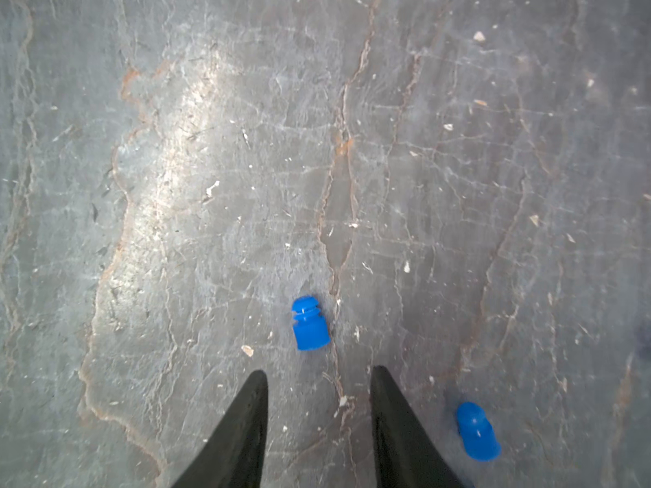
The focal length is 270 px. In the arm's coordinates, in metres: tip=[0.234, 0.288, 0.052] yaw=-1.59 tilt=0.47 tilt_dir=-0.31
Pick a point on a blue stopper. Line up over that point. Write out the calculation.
Blue stopper: at (482, 446)
Where the gripper would land: (306, 350)
Gap right in the image ≈ 0.087 m
Gap up in the image ≈ -0.046 m
Image right, in the arm's axes = (cos(yaw), sin(yaw)) = (cos(-1.59), sin(-1.59)) = (-0.019, -1.000)
Image up, in the arm's axes = (-sin(yaw), cos(yaw)) = (1.000, -0.019)
Move = gap right × image right + gap up × image up = 0.087 × (-0.019, -1.000) + (-0.046) × (1.000, -0.019) = (-0.048, -0.086) m
Goal = tip + move = (0.234, 0.288) + (-0.048, -0.086) = (0.186, 0.202) m
Length of the move = √((-0.048)² + (-0.086)²) = 0.098 m
Already lined up (within 0.02 m)? 0.098 ≥ 0.02, so no
